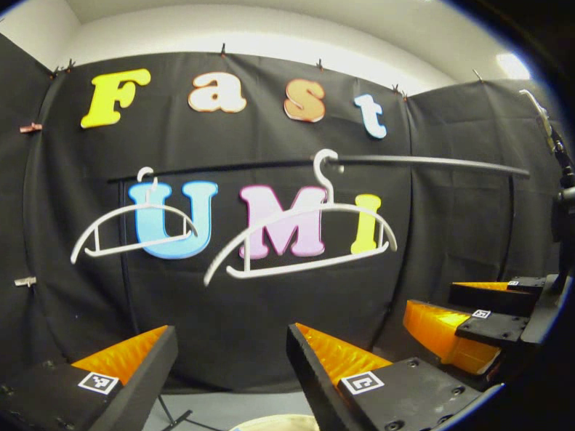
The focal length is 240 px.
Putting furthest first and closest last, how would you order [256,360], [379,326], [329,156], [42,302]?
[379,326]
[256,360]
[42,302]
[329,156]

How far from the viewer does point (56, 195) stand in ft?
1.834

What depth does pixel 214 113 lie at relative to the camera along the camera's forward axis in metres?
0.801

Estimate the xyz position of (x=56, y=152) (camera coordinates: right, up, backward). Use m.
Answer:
(-0.884, 0.308, -0.540)

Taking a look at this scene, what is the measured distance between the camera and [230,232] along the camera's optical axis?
83.4 centimetres

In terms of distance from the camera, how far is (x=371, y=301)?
3.580 feet

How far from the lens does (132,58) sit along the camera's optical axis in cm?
64.0

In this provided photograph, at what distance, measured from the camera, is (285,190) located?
907mm

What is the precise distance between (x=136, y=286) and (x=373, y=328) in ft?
4.123

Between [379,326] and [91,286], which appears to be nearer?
[91,286]

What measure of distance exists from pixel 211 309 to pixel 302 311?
0.391m

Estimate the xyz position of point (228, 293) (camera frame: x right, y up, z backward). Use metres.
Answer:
(-0.217, -0.348, -0.834)

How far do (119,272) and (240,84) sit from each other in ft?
3.338

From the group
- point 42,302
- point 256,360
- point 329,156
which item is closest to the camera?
point 329,156

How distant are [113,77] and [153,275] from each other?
0.988m

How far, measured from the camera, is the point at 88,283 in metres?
0.631

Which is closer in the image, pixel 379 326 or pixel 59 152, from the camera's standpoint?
pixel 59 152

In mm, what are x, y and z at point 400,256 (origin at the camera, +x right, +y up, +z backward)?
(624, -236, -1134)

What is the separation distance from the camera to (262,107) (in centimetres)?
87.5

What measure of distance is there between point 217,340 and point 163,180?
782 mm

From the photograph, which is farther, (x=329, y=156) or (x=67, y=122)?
(x=67, y=122)

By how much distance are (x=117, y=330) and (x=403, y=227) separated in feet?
4.809

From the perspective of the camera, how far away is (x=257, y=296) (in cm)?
87.2
